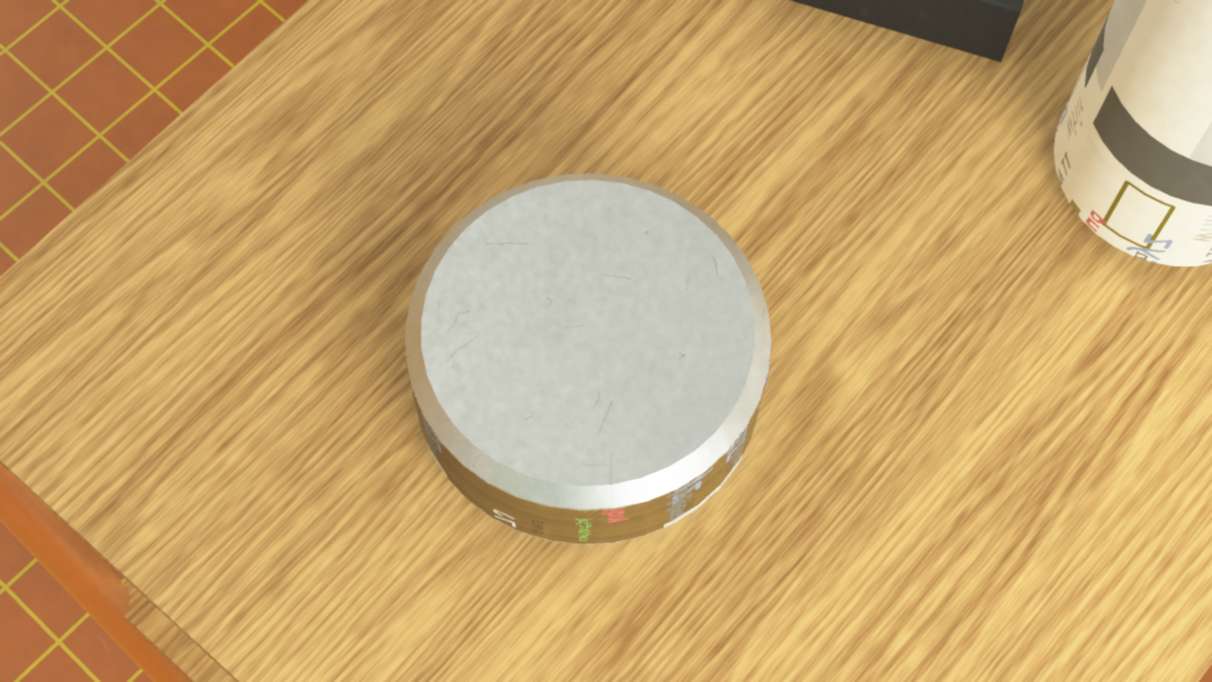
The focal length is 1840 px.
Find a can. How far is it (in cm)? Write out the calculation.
Location: (587, 357)
Opposite edges: (588, 173), (588, 544)
Apparent size = 544 - 173 = 371 px
Physical size ~ 8.8 cm
Distance from the camera = focal length * physical size / apparent size = 1840 * 8.8 / 371 = 43.6 cm
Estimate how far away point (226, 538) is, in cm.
43.8
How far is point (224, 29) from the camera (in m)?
1.014
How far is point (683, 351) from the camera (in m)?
0.421
